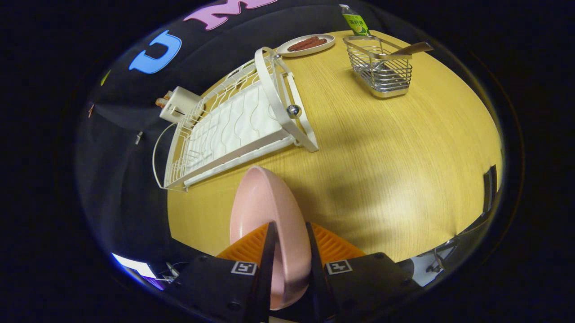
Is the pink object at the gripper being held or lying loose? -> Held between the gripper's fingers
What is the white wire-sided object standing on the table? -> A dish rack
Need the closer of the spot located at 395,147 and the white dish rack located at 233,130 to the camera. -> spot located at 395,147
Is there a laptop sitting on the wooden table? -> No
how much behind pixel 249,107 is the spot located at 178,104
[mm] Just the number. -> 52
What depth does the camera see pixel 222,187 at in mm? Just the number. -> 265
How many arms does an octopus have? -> Eight
